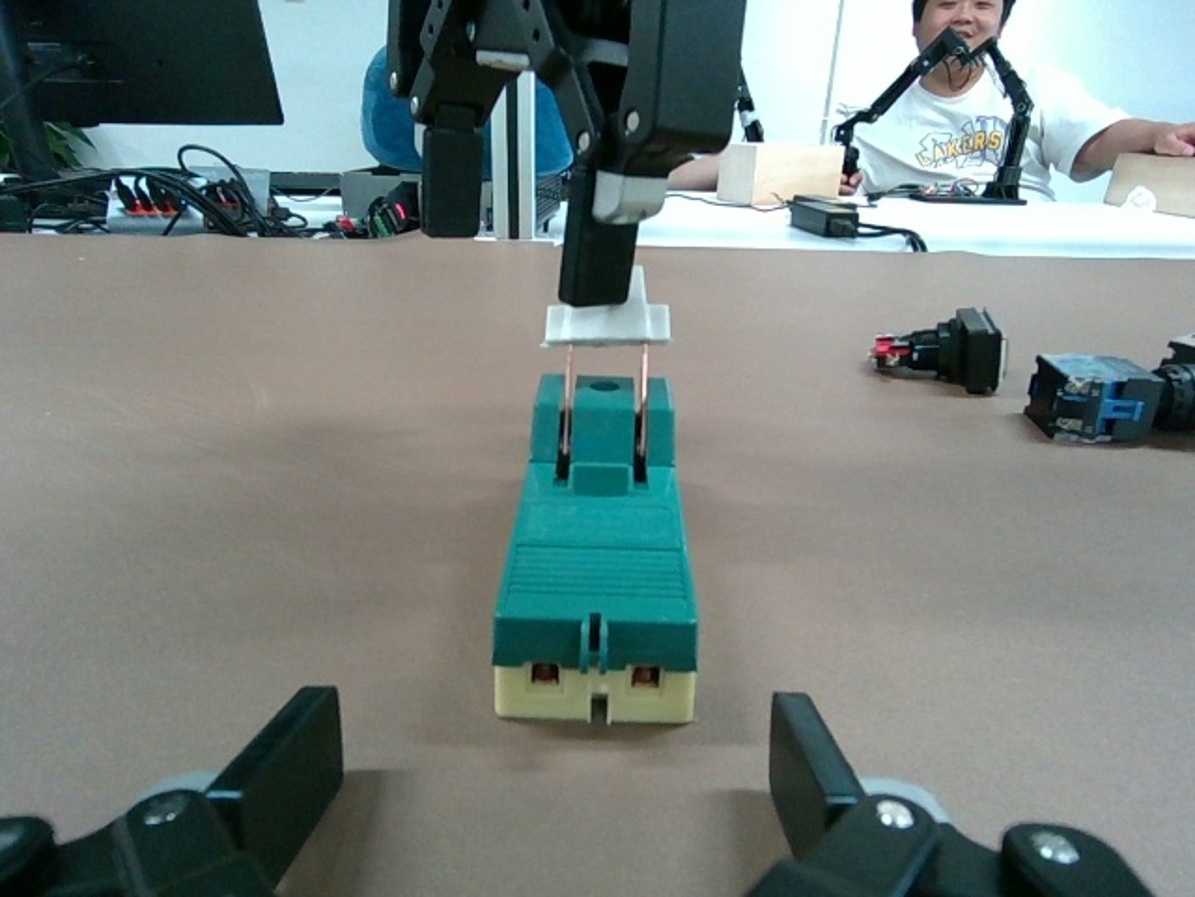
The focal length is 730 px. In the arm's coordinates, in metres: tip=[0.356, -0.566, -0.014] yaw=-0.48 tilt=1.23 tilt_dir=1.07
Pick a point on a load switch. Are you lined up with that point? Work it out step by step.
Load switch: at (594, 561)
Going straight down, the gripper lands at: (557, 730)
Error right in the picture ~ 0.008 m
Error up in the picture ~ 0.018 m
Picture right, in the arm's axes = (cos(yaw), sin(yaw)) = (cos(-0.48), sin(-0.48)) = (0.887, -0.462)
Picture up, in the arm's axes = (-sin(yaw), cos(yaw)) = (0.462, 0.887)
Move = error right * picture right + error up * picture up = 0.008 * (0.887, -0.462) + 0.018 * (0.462, 0.887) = (0.015, 0.012) m
Goal = tip + move = (0.356, -0.566) + (0.015, 0.012) = (0.371, -0.554) m
Distance to move = sqrt(0.015**2 + 0.012**2) = 0.019 m
Lined up (within 0.02 m)? 0.019 < 0.02, so yes
